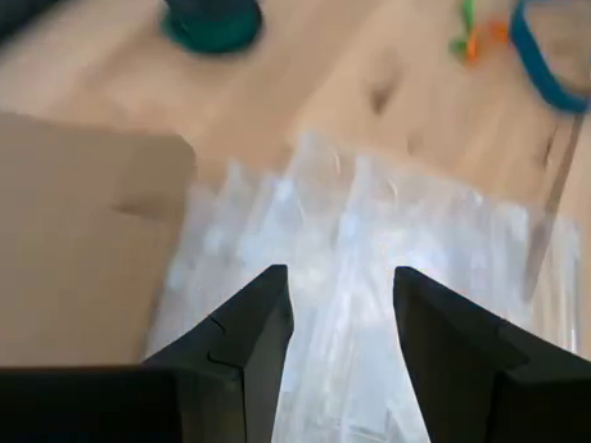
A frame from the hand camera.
Operator: How much reach is still needed along the approach axis to get level with the cardboard box seen at (x=40, y=204)?
1. 8.3 cm
2. 37.8 cm
3. 13.7 cm
4. 22.8 cm
Robot: 1.
Operator: Is the cardboard box seen at (x=40, y=204) to the gripper's left or to its right?
1. left
2. right
Robot: 1.
